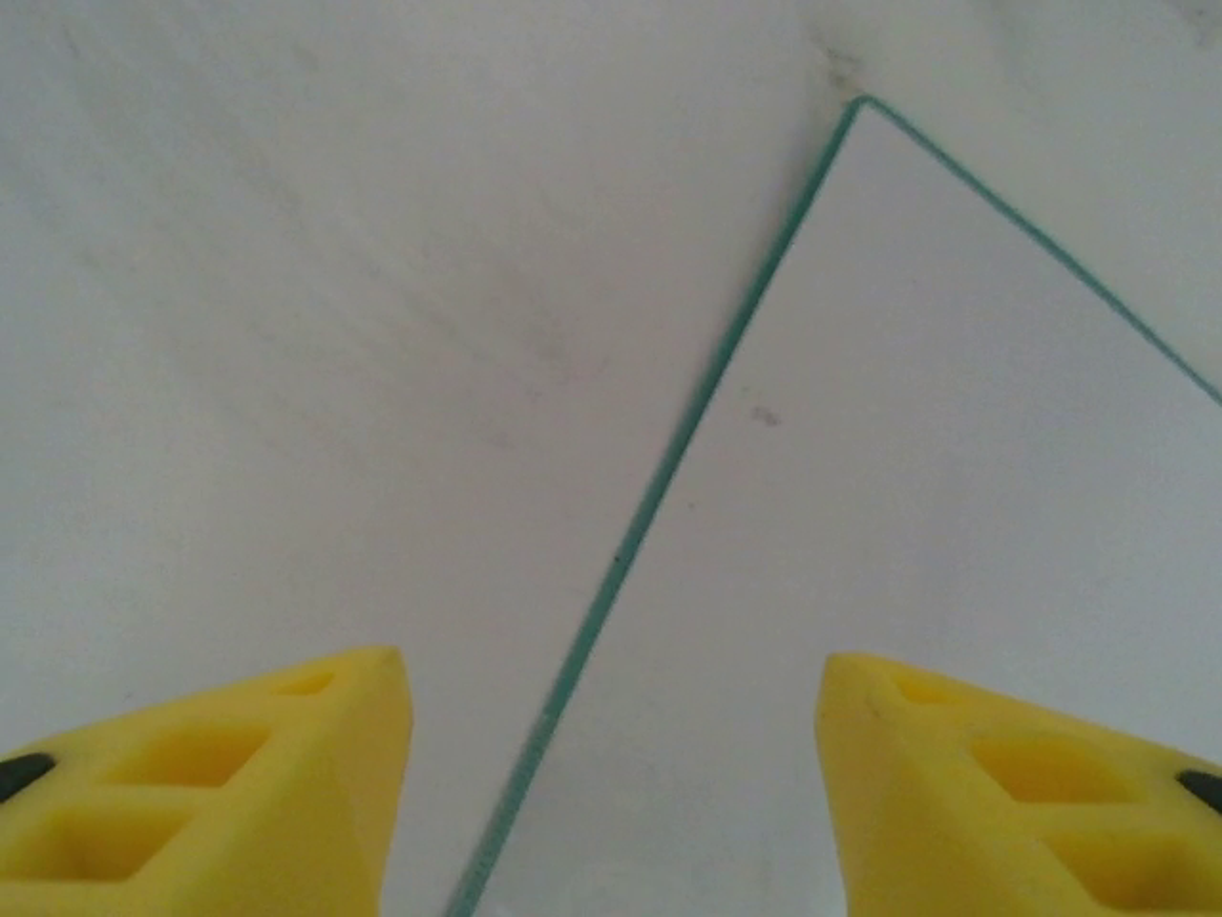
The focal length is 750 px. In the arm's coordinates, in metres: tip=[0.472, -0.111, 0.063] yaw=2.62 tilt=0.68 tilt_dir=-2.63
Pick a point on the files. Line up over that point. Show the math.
Files: pixel (919, 499)
Where the gripper would land: (516, 623)
Offset right in the picture ≈ 0.096 m
Offset up in the picture ≈ 0.025 m
Picture right, in the arm's axes = (cos(yaw), sin(yaw)) = (cos(2.62), sin(2.62)) = (-0.867, 0.498)
Picture up, in the arm's axes = (-sin(yaw), cos(yaw)) = (-0.498, -0.867)
Move = offset right * picture right + offset up * picture up = 0.096 * (-0.867, 0.498) + 0.025 * (-0.498, -0.867) = (-0.096, 0.026) m
New position = tip + move = (0.472, -0.111) + (-0.096, 0.026) = (0.376, -0.085) m
Distance to move = sqrt((-0.096)^2 + 0.026^2) = 0.099 m
Already lined up (within 0.02 m)? 0.099 >= 0.02, so no
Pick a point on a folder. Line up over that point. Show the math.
Folder: pixel (650, 516)
Where the gripper would land: (516, 623)
Offset right in the picture ≈ 0.027 m
Offset up in the picture ≈ 0.020 m
Picture right, in the arm's axes = (cos(yaw), sin(yaw)) = (cos(2.62), sin(2.62)) = (-0.867, 0.498)
Picture up, in the arm's axes = (-sin(yaw), cos(yaw)) = (-0.498, -0.867)
Move = offset right * picture right + offset up * picture up = 0.027 * (-0.867, 0.498) + 0.020 * (-0.498, -0.867) = (-0.033, -0.004) m
New position = tip + move = (0.472, -0.111) + (-0.033, -0.004) = (0.439, -0.115) m
Distance to move = sqrt((-0.033)^2 + (-0.004)^2) = 0.033 m
Already lined up (within 0.02 m)? 0.033 >= 0.02, so no
